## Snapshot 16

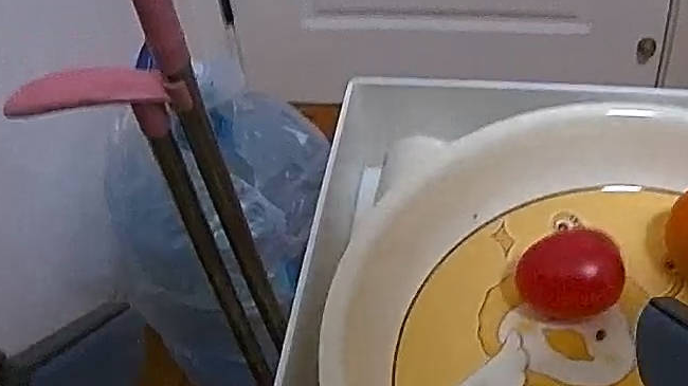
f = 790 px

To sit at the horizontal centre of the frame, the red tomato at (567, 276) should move left.
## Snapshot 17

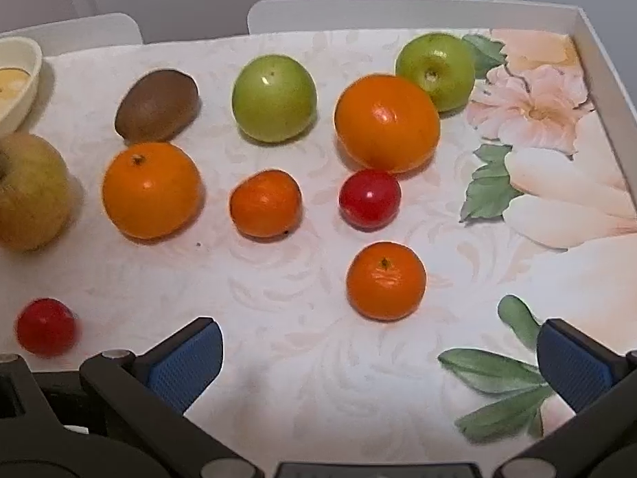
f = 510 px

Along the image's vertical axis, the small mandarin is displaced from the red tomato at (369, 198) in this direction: down.
